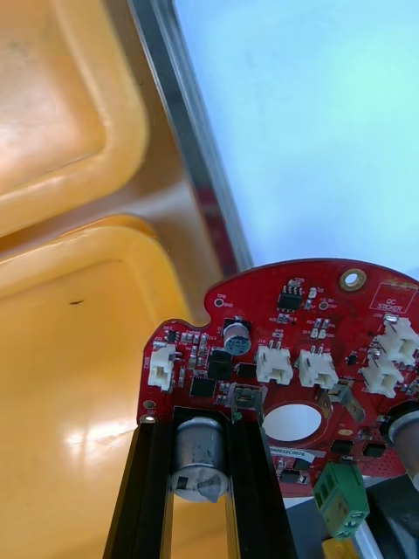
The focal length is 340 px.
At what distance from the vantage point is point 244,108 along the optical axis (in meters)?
0.188

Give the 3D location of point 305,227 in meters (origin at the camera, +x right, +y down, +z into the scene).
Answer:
(0.065, -0.027, 0.214)

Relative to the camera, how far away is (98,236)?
137 mm

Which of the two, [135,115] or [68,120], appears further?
[68,120]

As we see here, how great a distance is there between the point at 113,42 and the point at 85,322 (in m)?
0.156

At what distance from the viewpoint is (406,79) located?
194mm

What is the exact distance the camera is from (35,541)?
27.0 cm

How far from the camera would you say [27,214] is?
0.131 meters

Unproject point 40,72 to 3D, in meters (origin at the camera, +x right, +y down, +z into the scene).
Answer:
(-0.081, -0.100, 0.172)

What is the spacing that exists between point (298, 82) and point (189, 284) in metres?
0.131

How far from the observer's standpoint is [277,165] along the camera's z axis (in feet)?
0.657

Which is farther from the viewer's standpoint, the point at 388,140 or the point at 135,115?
the point at 388,140

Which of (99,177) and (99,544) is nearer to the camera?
(99,177)

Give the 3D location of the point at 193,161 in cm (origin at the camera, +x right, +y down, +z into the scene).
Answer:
(-0.4, -6.1, 19.0)

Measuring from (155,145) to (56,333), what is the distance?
0.428 feet

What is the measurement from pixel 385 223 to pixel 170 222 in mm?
138

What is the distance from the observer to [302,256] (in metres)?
0.220

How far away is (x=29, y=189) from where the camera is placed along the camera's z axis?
0.129 meters

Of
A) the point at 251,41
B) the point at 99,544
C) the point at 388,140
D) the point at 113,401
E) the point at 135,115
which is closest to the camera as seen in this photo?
the point at 135,115

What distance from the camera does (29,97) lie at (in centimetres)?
17.5

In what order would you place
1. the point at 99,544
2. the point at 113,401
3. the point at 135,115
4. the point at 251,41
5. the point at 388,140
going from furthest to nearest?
the point at 99,544, the point at 113,401, the point at 388,140, the point at 251,41, the point at 135,115

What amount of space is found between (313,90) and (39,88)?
147 mm
